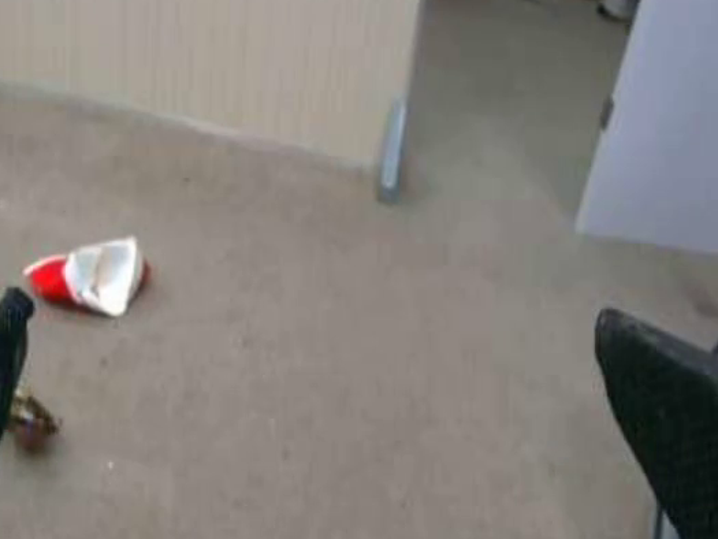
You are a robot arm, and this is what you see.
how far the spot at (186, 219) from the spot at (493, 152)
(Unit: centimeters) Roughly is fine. Approximately 86 cm
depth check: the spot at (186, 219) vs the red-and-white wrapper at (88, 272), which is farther The spot at (186, 219)
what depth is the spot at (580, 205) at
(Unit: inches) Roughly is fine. Approximately 60 in
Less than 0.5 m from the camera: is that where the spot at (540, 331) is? No
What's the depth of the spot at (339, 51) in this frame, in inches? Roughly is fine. Approximately 54 in
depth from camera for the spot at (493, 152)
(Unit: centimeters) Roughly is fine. Approximately 169 cm
